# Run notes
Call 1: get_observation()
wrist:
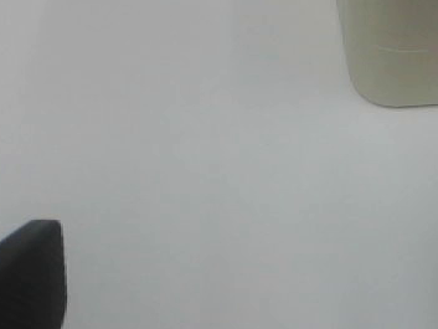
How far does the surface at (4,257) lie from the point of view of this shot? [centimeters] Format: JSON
{"answer_cm": 10.4}
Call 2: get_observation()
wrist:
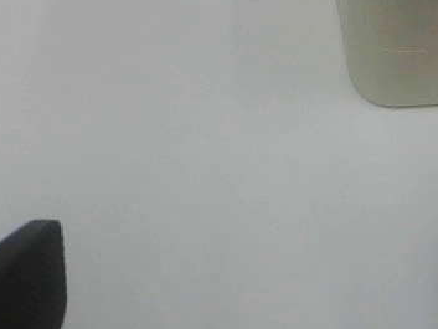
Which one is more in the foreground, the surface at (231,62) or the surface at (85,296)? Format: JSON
{"answer": "surface at (85,296)"}
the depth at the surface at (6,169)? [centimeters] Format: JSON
{"answer_cm": 41.5}
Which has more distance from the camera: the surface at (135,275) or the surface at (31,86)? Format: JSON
{"answer": "surface at (31,86)"}
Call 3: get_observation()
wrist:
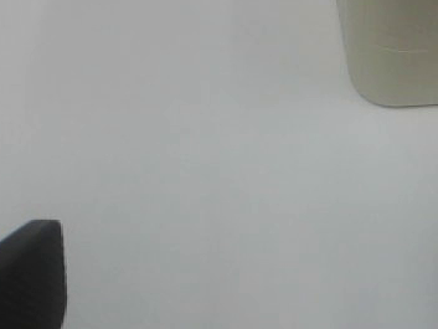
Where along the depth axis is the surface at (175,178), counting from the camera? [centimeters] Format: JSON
{"answer_cm": 40.0}
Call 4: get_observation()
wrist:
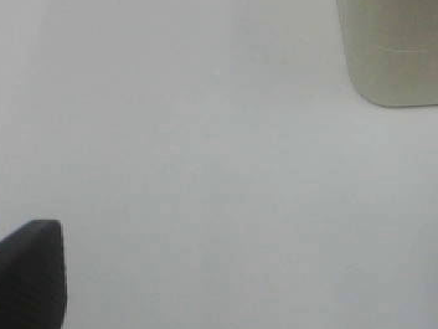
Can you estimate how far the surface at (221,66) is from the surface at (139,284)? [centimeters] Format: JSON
{"answer_cm": 16.9}
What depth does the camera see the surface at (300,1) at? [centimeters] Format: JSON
{"answer_cm": 48.0}
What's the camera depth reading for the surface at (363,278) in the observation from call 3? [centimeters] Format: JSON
{"answer_cm": 35.1}
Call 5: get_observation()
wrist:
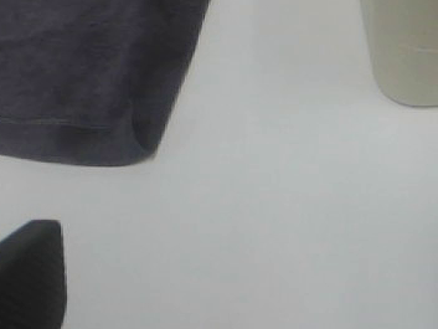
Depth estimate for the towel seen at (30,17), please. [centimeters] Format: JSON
{"answer_cm": 50.0}
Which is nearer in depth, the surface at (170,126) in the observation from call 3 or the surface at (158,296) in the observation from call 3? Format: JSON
{"answer": "surface at (158,296) in the observation from call 3"}
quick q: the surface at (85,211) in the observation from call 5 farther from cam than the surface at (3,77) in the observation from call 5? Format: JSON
{"answer": false}
